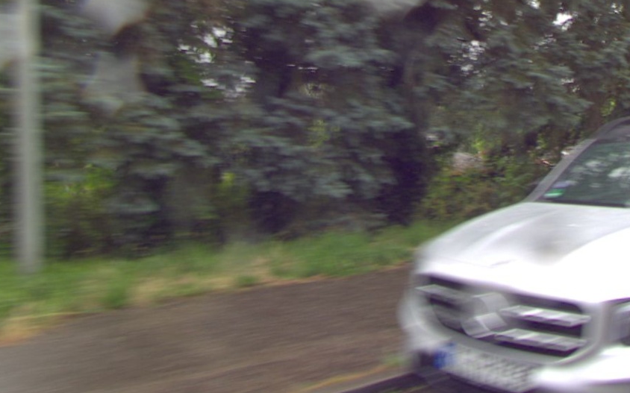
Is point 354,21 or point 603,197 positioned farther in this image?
point 354,21

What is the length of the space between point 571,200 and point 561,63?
493cm

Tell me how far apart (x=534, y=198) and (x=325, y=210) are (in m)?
4.25

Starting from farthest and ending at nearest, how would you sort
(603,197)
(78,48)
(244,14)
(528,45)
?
(528,45)
(244,14)
(78,48)
(603,197)

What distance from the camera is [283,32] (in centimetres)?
823

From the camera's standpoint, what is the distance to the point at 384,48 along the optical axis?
926cm

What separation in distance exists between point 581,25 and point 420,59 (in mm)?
3492

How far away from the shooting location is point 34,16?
7.11 meters

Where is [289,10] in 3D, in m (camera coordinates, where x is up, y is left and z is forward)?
(2.07, 0.30, 8.50)

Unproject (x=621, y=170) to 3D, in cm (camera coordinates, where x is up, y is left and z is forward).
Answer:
(18, -229, 543)

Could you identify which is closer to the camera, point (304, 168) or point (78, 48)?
point (78, 48)

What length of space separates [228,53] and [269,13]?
127 centimetres

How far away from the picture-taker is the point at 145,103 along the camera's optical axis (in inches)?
291

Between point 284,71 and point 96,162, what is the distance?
2.99 metres

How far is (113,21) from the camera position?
7755mm

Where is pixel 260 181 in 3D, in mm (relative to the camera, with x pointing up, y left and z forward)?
(159, 565, 7936)

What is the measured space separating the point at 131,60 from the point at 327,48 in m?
2.00

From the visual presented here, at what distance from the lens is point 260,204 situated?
31.7ft

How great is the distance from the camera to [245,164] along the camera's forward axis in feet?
26.7

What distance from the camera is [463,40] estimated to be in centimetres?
1051

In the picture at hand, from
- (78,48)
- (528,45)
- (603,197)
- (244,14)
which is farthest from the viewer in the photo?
(528,45)

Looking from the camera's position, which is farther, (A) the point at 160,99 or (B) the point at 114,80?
(B) the point at 114,80

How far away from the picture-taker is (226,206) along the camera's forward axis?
441 inches
